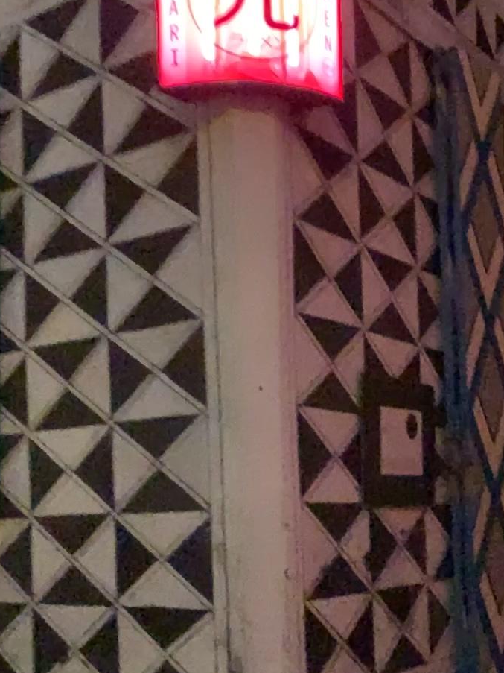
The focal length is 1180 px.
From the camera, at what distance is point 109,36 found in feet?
12.1

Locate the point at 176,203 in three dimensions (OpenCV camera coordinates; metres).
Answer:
(-0.21, -0.38, 3.48)

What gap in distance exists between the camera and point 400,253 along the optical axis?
3.84 metres

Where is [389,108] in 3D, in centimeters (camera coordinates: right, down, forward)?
(45, -75, 389)

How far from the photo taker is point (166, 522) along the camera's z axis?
3373 mm

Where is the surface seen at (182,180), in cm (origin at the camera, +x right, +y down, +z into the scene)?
(-20, -45, 349)

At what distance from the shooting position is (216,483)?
3.21m

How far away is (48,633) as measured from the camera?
3.69 meters

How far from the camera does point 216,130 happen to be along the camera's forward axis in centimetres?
333

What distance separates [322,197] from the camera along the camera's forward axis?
352 cm

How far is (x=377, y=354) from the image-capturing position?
3.67 meters

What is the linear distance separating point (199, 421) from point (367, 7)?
4.90 feet

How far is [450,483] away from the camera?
401cm
